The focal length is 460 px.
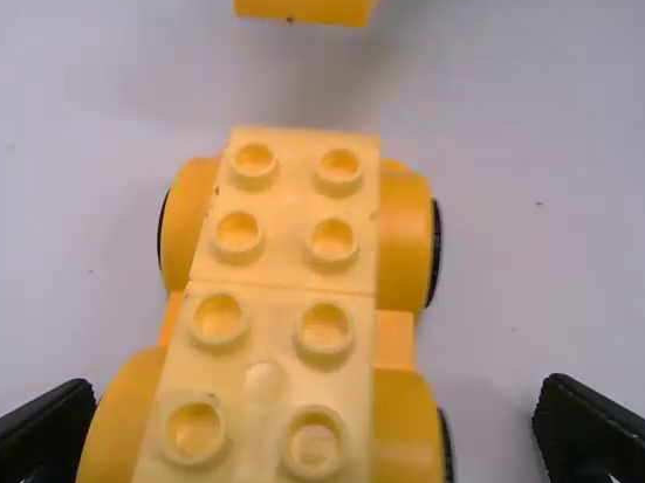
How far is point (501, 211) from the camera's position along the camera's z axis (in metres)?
0.133

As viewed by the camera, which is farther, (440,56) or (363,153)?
(440,56)

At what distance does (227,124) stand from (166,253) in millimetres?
70

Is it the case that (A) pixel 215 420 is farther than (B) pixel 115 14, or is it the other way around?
(B) pixel 115 14

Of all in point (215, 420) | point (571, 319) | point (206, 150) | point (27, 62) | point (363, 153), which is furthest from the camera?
point (27, 62)

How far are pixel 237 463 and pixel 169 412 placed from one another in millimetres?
12

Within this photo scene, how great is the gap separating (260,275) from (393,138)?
3.38 inches

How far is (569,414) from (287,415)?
0.176 feet

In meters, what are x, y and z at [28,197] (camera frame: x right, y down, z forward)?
(-0.089, -0.013, 0.135)

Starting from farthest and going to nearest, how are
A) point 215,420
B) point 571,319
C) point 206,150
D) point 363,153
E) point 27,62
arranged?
1. point 27,62
2. point 206,150
3. point 571,319
4. point 363,153
5. point 215,420

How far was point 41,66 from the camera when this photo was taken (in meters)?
0.167

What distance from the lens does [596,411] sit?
3.00 inches

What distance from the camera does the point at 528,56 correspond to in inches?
6.71

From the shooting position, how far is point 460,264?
0.123m

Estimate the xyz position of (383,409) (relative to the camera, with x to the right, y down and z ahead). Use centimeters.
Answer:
(1.0, 2.8, 7.5)

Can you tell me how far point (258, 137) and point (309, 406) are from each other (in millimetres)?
55

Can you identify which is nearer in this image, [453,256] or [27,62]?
[453,256]

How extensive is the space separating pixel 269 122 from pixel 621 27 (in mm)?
146

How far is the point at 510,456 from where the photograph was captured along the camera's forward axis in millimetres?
99

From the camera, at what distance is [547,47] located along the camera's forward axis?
0.174 metres

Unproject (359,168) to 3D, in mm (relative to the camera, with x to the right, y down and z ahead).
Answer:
(7, -14, 89)

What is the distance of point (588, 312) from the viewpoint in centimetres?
11.6

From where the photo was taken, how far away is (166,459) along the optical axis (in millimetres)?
64
